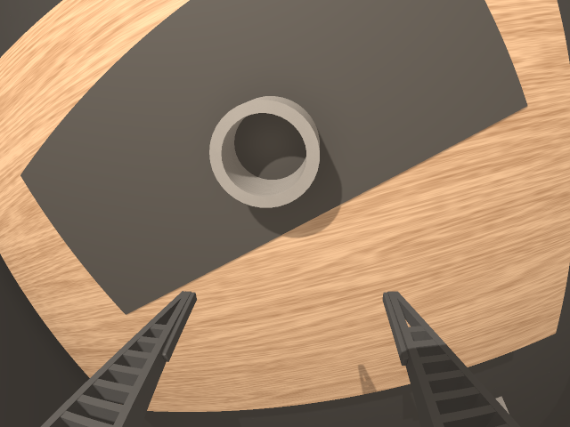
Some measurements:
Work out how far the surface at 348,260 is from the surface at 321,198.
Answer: around 3.3 in
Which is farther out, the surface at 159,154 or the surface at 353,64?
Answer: the surface at 159,154
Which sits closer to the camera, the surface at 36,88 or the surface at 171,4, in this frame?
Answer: the surface at 171,4
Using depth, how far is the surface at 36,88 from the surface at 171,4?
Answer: around 8.6 in
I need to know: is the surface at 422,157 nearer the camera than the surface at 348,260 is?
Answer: yes
